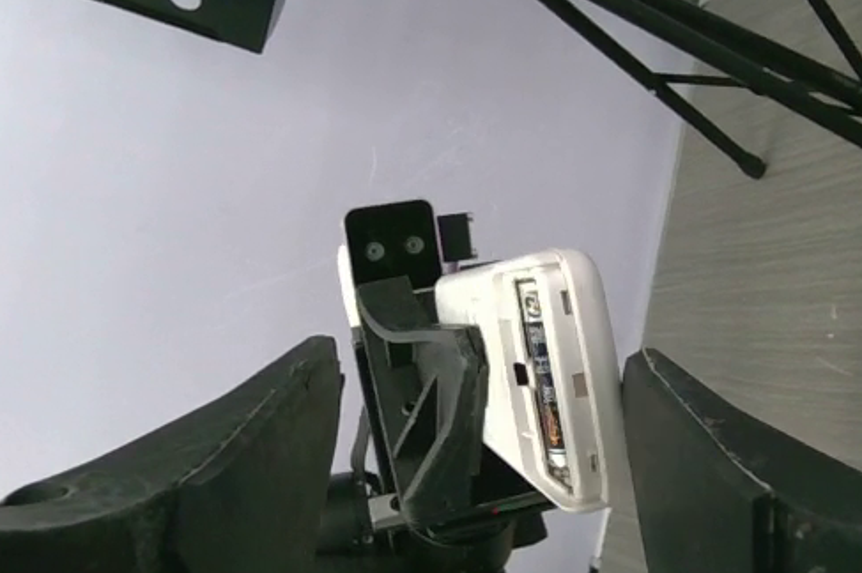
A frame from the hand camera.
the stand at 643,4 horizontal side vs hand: right
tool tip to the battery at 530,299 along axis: 0.016m
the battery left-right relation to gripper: right
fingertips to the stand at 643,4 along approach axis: 0.331m
